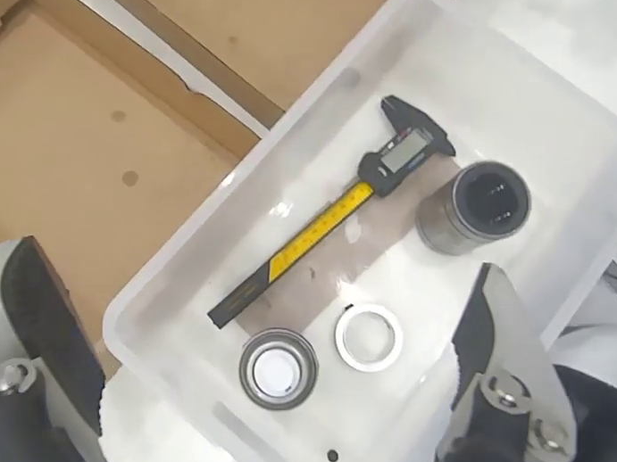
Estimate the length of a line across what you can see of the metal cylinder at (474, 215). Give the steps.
Actual size ≈ 4.6 cm
Opposite edges: (458, 173), (486, 243)
Size in the image = √((486 - 458)² + (243 - 173)²) = 75 px
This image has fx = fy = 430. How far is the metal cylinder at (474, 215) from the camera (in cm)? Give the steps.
Distance from the camera = focal length × actual size / size in the image = 430 × 4.6 / 75 = 26.4 cm
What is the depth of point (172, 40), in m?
0.35
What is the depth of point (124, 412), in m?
0.32
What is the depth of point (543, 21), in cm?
36.6
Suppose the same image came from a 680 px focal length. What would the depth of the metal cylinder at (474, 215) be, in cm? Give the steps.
Distance from the camera = focal length × actual size / size in the image = 680 × 4.6 / 75 = 41.7 cm
